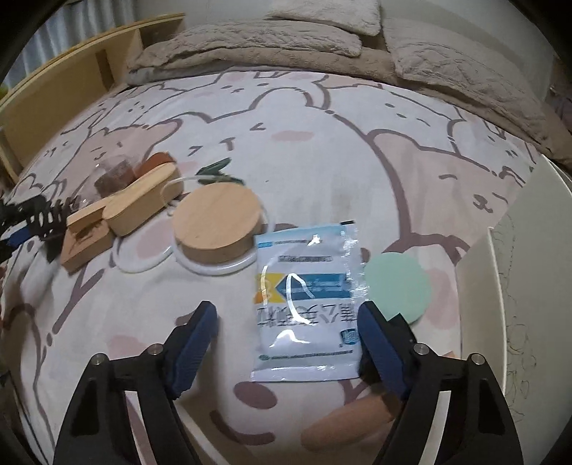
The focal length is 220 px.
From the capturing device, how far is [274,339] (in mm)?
112

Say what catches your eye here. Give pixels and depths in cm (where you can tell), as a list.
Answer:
- pale blue sachet [307,308]: 11.6 cm
- paddle [143,200]: 16.0 cm
- mint-green disc [397,283]: 12.5 cm
- white container [501,272]
- round wooden lid [218,222]: 14.5 cm

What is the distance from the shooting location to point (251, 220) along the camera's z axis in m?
0.15

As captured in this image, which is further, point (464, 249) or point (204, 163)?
point (204, 163)

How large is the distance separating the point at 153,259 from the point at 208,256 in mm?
54

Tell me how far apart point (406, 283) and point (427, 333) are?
0.04 metres

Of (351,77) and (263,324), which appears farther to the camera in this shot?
(351,77)

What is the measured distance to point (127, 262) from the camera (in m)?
0.15

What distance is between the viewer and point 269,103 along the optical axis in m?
0.30

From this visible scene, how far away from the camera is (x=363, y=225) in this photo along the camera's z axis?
0.527 ft

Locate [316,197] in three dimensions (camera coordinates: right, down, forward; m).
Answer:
(0.023, -0.039, 0.176)

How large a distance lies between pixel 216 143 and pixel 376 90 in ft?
1.18

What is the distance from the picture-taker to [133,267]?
145mm

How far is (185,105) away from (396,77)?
53.1cm

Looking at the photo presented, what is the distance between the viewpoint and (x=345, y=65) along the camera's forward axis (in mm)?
425

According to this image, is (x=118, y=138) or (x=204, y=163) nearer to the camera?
(x=204, y=163)

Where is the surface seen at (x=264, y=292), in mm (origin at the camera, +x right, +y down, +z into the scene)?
(-14, 26, 124)

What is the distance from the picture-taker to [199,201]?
6.13 inches
